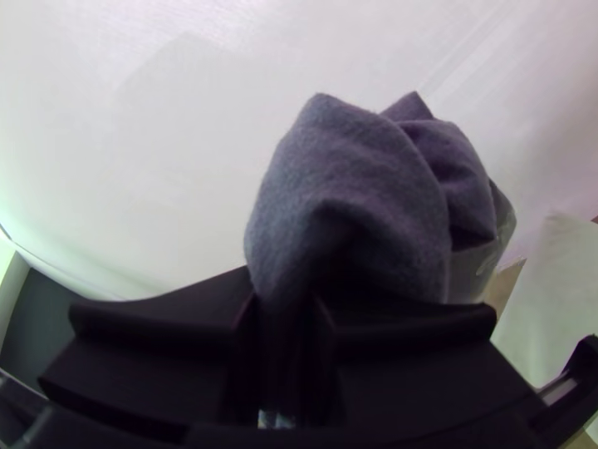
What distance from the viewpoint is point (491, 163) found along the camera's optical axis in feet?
0.97

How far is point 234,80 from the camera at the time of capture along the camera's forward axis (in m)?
0.25

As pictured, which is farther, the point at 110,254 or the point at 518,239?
the point at 110,254

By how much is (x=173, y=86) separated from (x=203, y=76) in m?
0.04

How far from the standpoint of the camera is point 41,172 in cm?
40.1

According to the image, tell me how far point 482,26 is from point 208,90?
27.9 centimetres

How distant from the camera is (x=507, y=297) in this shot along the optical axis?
305mm

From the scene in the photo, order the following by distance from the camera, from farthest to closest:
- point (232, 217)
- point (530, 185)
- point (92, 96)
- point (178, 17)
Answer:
point (232, 217)
point (530, 185)
point (92, 96)
point (178, 17)

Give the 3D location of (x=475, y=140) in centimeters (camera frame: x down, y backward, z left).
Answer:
(-9.0, -27.2, -20.5)

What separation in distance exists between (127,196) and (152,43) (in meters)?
0.31

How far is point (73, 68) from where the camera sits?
0.22 m

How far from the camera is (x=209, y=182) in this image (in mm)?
388

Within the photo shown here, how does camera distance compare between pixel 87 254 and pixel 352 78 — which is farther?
pixel 87 254

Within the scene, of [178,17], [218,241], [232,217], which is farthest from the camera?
[218,241]

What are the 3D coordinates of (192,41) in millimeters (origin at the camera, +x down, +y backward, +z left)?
(-169, -213, 99)

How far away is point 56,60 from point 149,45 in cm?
14.9

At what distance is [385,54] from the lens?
0.21 metres

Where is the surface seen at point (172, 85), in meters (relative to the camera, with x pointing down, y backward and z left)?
(-0.145, -0.255, 0.135)

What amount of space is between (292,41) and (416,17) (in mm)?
112

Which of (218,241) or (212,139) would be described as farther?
(218,241)

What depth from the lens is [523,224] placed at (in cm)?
32.4

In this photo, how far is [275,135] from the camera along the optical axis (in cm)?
30.6

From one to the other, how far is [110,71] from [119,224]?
0.38 meters
